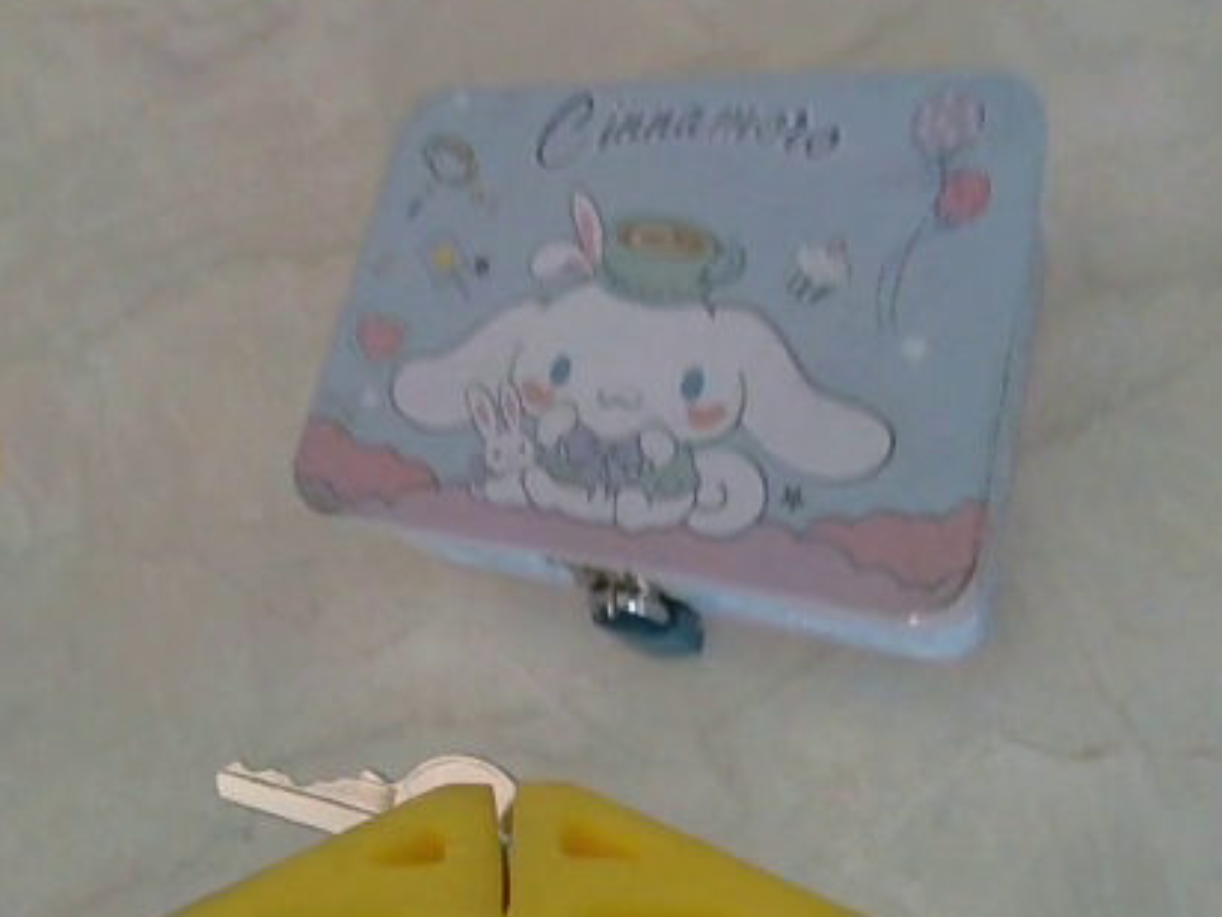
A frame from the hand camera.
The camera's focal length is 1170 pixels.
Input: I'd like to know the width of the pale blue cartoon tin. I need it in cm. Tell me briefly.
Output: Probably around 17.5 cm.
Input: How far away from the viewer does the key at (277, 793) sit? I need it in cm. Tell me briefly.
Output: Maybe 37.0 cm.
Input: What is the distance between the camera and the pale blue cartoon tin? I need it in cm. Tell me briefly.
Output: The depth is 27.9 cm.
